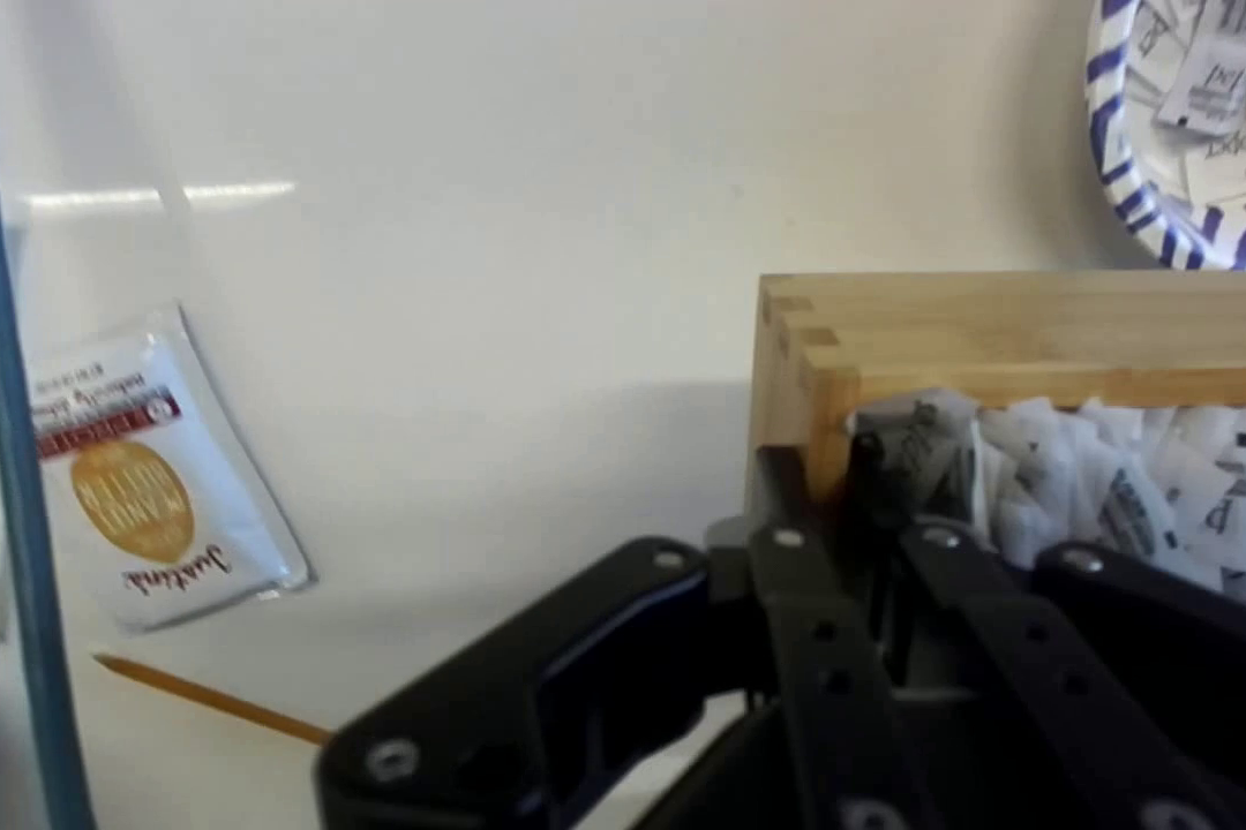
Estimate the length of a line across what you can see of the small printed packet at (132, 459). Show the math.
Physical size ≈ 10.3 cm
Edge pixels: (75, 347), (208, 610)
Size in the image = √((208 − 75)² + (610 − 347)²) = 295 px
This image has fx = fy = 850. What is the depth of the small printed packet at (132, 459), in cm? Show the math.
Depth = focal length × physical size / size in the image = 850 × 10.3 / 295 = 29.7 cm
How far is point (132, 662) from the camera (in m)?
0.322
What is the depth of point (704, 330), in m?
0.295
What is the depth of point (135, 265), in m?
0.269
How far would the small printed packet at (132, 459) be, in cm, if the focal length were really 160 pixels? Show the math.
Depth = focal length × physical size / size in the image = 160 × 10.3 / 295 = 5.6 cm
